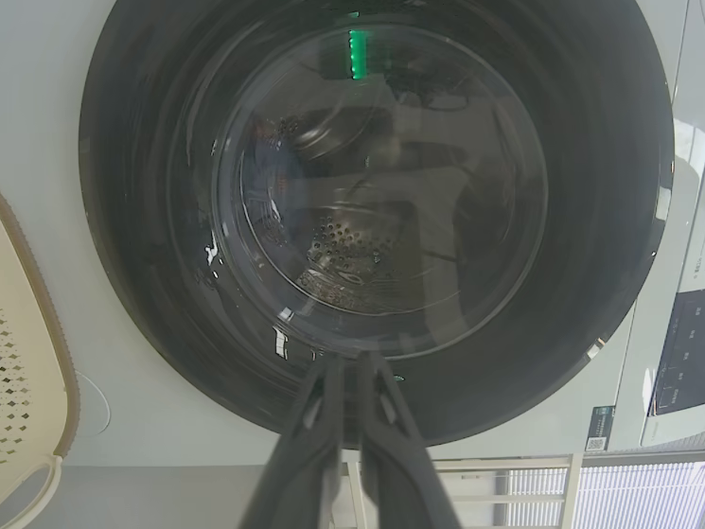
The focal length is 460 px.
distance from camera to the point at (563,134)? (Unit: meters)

0.362

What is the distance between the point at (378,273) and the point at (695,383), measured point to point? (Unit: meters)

0.360

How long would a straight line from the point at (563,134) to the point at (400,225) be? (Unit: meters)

0.152

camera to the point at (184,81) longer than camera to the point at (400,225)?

no

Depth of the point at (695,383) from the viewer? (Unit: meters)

0.462

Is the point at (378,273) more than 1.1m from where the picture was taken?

no

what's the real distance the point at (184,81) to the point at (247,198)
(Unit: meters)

0.110

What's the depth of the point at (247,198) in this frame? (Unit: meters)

0.433

